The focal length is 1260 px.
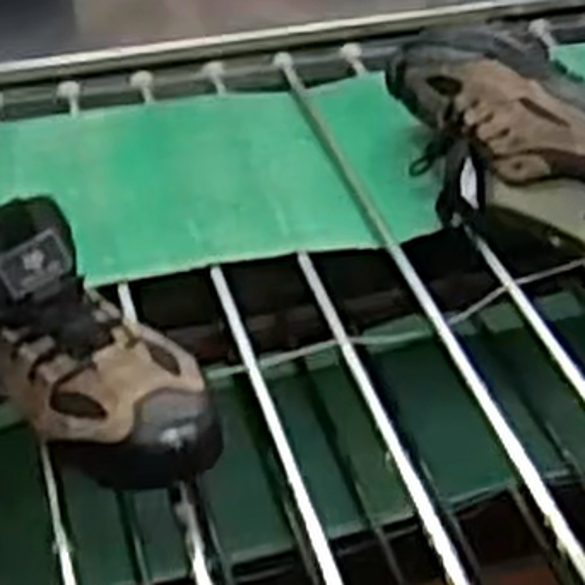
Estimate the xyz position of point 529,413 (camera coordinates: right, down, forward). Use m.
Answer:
(0.250, 0.128, 1.319)

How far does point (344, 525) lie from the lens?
117.4 centimetres

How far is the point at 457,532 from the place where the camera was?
3.816 ft

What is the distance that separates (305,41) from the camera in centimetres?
129.1

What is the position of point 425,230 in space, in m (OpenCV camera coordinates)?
(0.106, -0.050, 1.008)

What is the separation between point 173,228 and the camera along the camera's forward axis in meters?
1.028

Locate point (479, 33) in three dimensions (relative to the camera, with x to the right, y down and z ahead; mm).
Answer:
(161, -223, 1077)

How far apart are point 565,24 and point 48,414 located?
0.802 m

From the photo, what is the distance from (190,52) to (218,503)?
0.451m

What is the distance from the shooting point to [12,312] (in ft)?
2.557

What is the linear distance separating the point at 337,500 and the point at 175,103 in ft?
1.334

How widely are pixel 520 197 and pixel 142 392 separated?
1.225 ft

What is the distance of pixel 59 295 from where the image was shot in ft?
2.585

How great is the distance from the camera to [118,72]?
4.098 feet

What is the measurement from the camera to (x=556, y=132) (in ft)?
3.187

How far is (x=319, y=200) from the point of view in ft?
3.492
